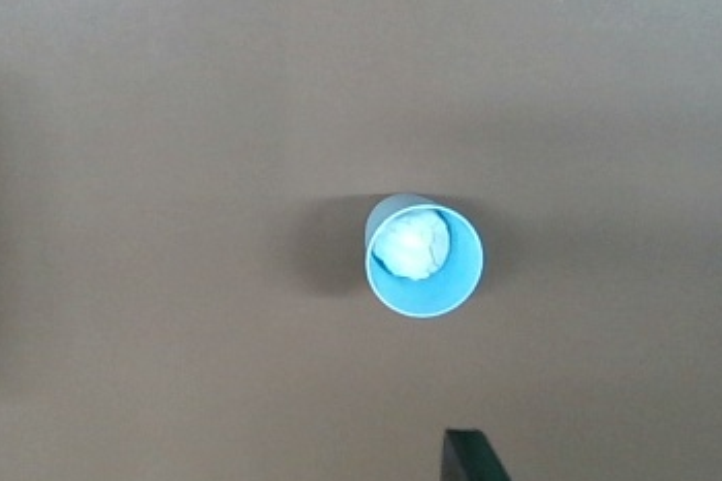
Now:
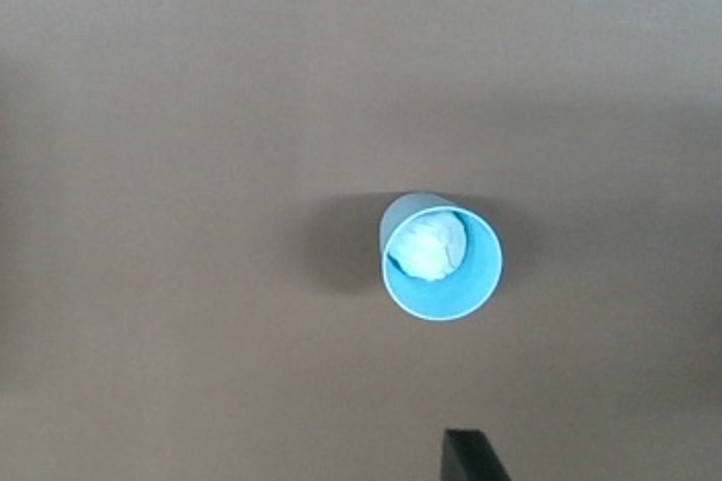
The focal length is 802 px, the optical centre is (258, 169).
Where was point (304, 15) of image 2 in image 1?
[286, 23]
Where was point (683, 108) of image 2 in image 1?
[659, 106]
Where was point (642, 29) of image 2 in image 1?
[616, 30]
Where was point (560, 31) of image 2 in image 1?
[535, 34]
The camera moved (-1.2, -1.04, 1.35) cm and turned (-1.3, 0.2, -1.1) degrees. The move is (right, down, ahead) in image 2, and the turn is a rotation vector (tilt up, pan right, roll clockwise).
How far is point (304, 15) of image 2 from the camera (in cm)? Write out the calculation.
Same point in image 1: (286, 23)
Lens distortion: small
Corrected for the turn = (286, 23) rotated by (1.3, -0.2, 1.1) degrees = (286, 5)
Shift in x = 286 - 304 = -18 px
Pixels from centre = 286 - 258 = 28 px
Depth = (focal length * move right - pixels from centre * move ahead) / shift = (802 * (-1.2) - 28 * 1.35) / (-18) = (-962.4 - 37.8) / (-18) = -1000.2 / (-18) = 55.6 cm
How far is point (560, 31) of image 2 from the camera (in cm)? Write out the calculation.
Same point in image 1: (535, 34)
Lens distortion: small
Corrected for the turn = (535, 34) rotated by (1.3, -0.2, 1.1) degrees = (536, 21)
Shift in x = 536 - 560 = -24 px
Pixels from centre = 536 - 258 = 278 px
Depth = (focal length * move right - pixels from centre * move ahead) / shift = (802 * (-1.2) - 278 * 1.35) / (-24) = (-962.4 - 375.3) / (-24) = -1337.7 / (-24) = 55.7 cm
